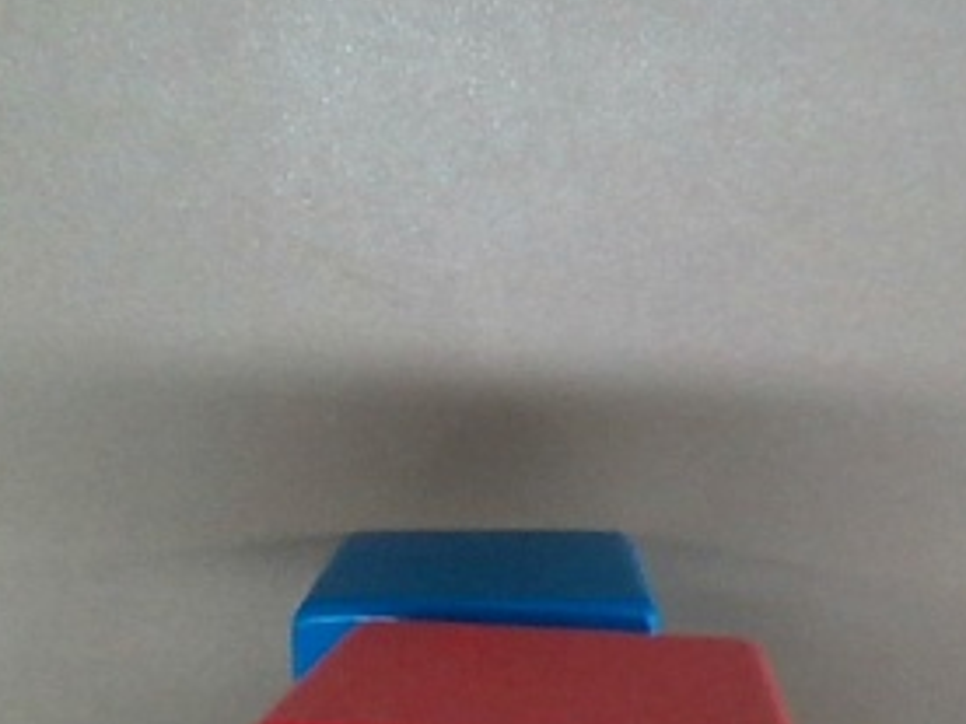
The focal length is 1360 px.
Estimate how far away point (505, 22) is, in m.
0.21
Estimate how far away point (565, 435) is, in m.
0.23
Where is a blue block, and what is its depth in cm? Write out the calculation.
Pixel: (477, 596)
Endpoints: (298, 609), (641, 565)
Size in the image = √((641 − 298)² + (609 − 565)²) = 346 px
Physical size ≈ 5.2 cm
Depth = focal length × physical size / size in the image = 1360 × 5.2 / 346 = 20.4 cm
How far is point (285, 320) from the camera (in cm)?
21.8
